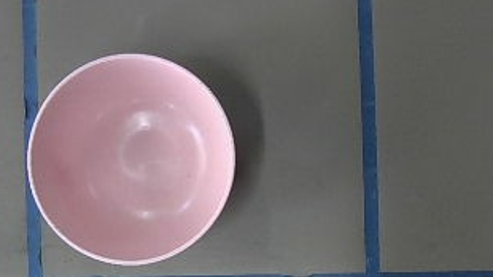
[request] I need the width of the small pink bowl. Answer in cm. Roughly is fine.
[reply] 13cm
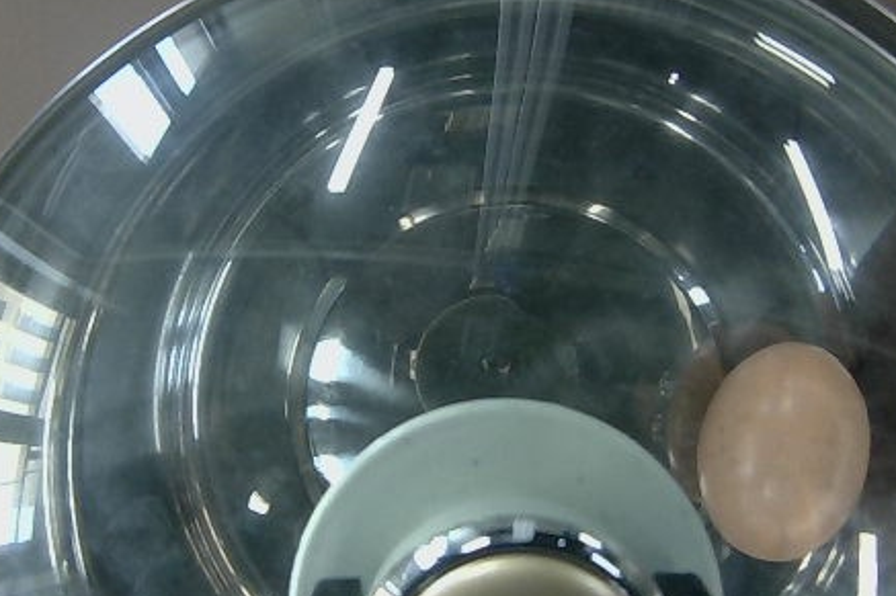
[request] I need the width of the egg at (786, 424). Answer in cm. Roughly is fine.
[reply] 4cm
